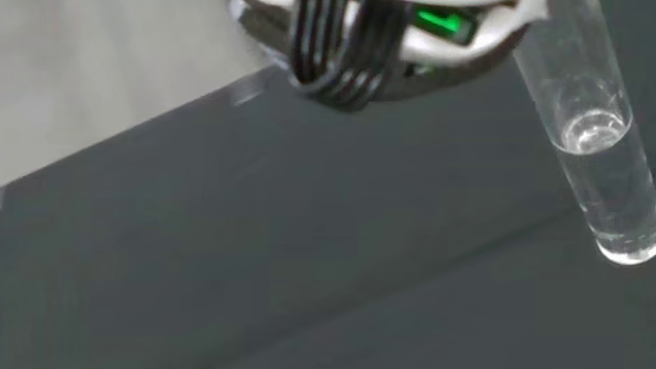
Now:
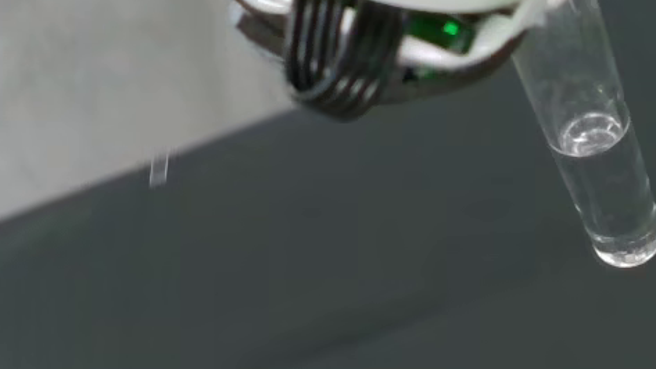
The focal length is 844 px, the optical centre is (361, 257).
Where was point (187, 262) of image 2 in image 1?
[11, 307]
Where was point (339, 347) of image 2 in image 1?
out of view
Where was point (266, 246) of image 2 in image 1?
[95, 284]
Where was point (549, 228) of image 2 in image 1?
[379, 248]
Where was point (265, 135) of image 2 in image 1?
[99, 164]
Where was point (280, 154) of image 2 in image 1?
[114, 184]
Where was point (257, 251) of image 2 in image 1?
[85, 290]
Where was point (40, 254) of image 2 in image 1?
out of view
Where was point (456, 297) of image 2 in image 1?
[287, 327]
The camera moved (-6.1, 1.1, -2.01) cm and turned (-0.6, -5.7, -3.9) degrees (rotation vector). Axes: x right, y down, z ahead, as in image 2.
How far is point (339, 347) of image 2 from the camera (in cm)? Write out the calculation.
In image 1: out of view, so can't triangulate
Depth by eye ≈ 58.2 cm
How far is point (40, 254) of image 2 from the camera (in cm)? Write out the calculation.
In image 1: out of view, so can't triangulate
Depth by eye ≈ 79.4 cm
